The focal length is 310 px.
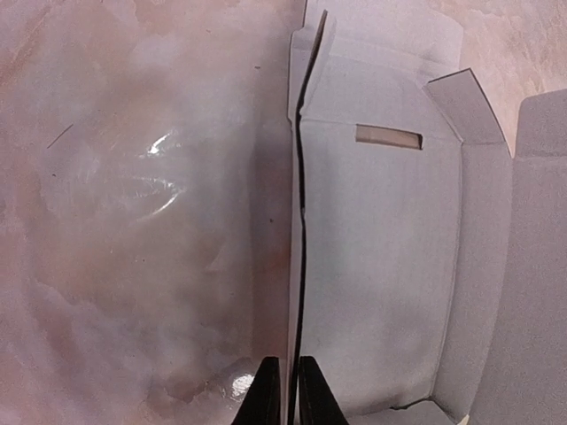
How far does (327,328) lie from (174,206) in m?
0.070

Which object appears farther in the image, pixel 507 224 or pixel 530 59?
pixel 530 59

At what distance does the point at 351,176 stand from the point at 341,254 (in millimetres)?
28

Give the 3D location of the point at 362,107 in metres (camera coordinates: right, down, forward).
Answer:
(0.029, -0.039, 0.108)

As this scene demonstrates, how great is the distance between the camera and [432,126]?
0.380 feet

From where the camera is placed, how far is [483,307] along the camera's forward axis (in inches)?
4.20

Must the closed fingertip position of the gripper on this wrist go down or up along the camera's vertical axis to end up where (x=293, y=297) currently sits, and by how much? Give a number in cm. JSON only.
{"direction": "up", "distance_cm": 2.1}

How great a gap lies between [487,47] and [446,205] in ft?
0.305

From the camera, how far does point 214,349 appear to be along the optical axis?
10.3 cm

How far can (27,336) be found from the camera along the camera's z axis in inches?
3.39

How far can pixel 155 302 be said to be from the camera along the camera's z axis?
98mm

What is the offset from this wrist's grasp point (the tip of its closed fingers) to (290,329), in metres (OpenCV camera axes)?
(0.001, -0.008, 0.014)

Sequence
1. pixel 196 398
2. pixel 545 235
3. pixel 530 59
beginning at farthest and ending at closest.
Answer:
1. pixel 530 59
2. pixel 196 398
3. pixel 545 235

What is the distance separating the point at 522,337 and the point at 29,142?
0.193 metres

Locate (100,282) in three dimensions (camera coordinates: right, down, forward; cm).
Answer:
(-6.3, 2.4, 9.3)

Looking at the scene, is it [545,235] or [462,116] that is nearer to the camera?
[545,235]

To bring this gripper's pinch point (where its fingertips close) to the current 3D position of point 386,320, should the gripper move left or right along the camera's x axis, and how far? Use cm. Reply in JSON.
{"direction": "right", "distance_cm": 4.0}

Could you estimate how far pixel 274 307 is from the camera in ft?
0.351

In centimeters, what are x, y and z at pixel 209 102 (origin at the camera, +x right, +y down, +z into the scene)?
(-2.5, -3.7, 9.8)

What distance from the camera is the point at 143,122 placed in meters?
0.093

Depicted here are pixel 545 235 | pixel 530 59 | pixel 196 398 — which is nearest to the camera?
pixel 545 235

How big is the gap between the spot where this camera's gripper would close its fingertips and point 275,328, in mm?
17

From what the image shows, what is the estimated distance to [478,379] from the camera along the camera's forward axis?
0.340 ft

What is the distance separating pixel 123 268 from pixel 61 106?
0.061 m

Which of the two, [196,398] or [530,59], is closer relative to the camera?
[196,398]

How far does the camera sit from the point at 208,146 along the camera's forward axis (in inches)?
3.88

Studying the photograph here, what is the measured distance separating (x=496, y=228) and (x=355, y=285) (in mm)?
61
